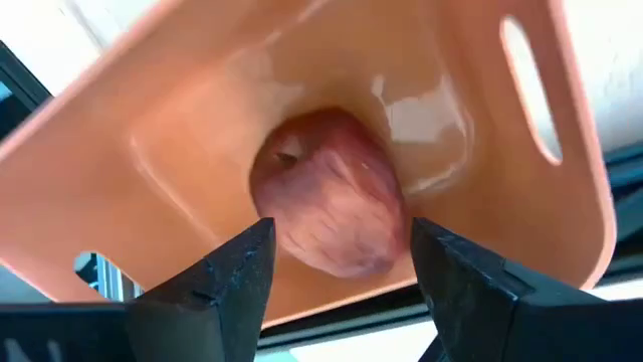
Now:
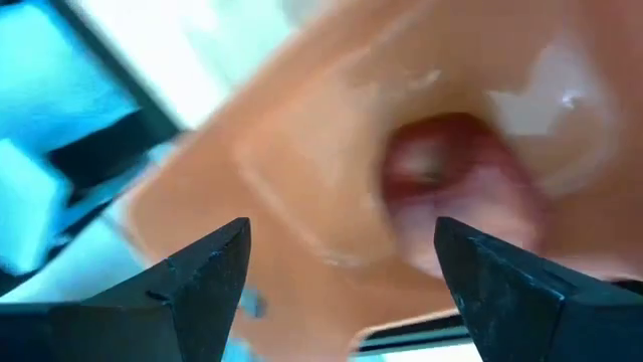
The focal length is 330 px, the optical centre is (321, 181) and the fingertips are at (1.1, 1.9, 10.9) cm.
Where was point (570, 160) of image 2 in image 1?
[441, 169]
